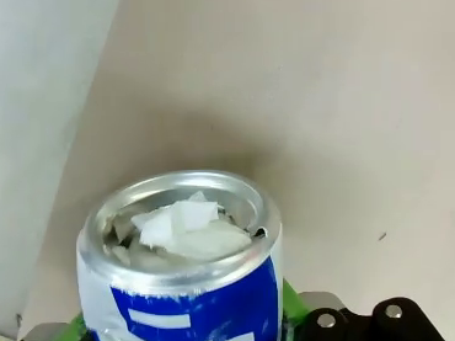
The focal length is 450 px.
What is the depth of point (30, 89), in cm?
100.7
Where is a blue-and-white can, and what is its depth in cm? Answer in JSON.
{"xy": [187, 335], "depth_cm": 10.3}
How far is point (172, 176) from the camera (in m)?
0.139
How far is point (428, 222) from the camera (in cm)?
17.2
